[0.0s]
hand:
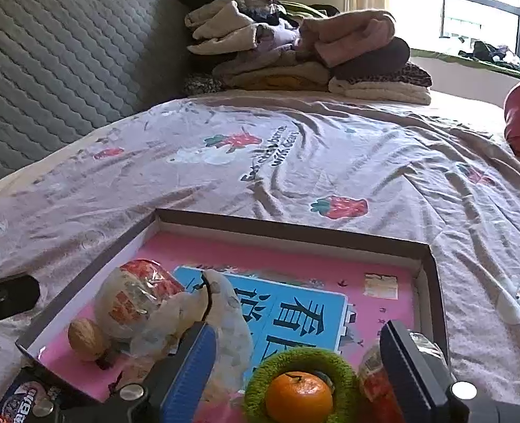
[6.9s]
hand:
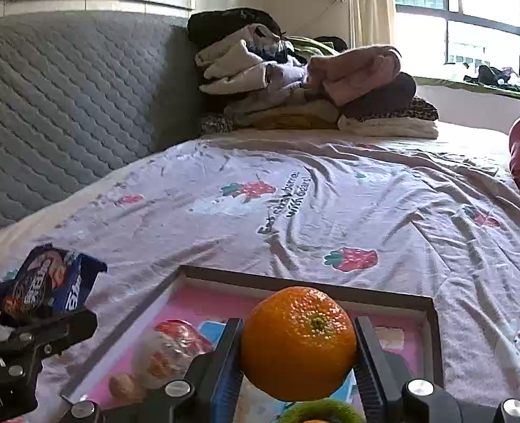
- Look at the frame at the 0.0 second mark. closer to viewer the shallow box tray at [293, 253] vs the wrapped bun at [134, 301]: The wrapped bun
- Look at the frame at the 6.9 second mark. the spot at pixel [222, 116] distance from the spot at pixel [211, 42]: 37.9 centimeters
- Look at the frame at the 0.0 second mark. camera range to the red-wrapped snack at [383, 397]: 13.7 centimeters
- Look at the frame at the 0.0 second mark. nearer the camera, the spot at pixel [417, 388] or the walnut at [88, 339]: The spot at pixel [417, 388]
